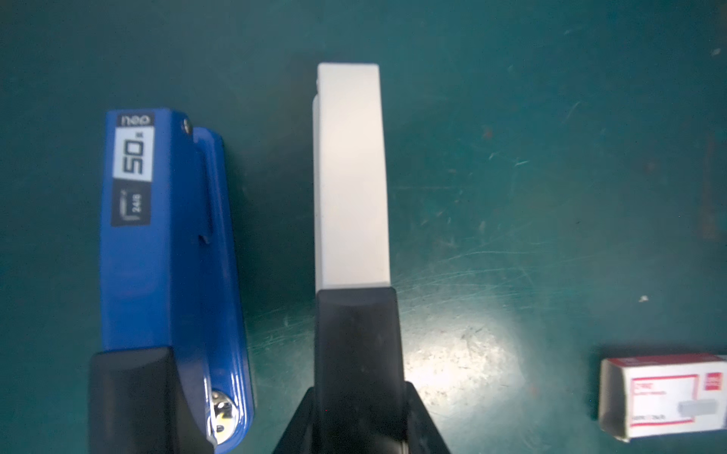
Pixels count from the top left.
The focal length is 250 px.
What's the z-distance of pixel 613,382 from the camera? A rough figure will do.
6 inches
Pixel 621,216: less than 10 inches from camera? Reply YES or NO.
YES
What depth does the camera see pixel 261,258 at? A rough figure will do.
5 inches
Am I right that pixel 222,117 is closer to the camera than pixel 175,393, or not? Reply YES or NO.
NO
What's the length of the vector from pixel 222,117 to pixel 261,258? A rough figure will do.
3 inches
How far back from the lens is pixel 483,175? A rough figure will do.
5 inches
